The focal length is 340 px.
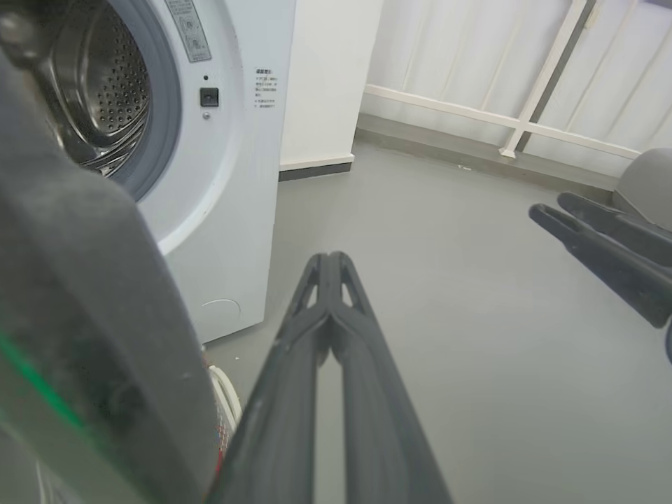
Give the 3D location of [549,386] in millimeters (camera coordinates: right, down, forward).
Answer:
(473, 301, 761)

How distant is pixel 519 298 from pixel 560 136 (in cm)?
117.3

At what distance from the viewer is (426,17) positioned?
1.575 metres

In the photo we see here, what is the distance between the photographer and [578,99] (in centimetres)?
157.5

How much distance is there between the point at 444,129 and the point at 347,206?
3.374 feet

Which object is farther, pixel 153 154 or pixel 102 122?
pixel 102 122

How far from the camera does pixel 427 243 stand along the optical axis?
3.631 ft

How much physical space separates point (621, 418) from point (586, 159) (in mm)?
1473

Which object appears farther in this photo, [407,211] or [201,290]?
[407,211]

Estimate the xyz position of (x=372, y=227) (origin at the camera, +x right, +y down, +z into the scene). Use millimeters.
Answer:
(116, -81, 1127)

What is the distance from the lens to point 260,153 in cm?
46.5

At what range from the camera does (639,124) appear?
1554 mm

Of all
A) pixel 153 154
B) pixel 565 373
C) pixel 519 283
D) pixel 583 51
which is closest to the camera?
pixel 153 154

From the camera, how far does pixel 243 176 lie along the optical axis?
0.472 m

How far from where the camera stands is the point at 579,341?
2.905ft

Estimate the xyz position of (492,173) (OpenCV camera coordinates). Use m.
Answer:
(0.778, -0.393, 1.698)

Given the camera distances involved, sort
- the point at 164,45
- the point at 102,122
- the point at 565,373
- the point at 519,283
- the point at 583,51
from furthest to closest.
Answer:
the point at 583,51 > the point at 519,283 > the point at 565,373 > the point at 102,122 > the point at 164,45

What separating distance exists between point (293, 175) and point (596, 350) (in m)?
1.059

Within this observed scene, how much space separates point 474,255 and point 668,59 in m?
1.309

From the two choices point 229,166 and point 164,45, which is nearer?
point 164,45

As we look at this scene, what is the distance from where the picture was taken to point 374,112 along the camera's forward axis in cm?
192.5

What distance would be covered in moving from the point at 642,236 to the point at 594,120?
1872mm

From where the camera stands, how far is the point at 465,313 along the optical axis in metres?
0.893
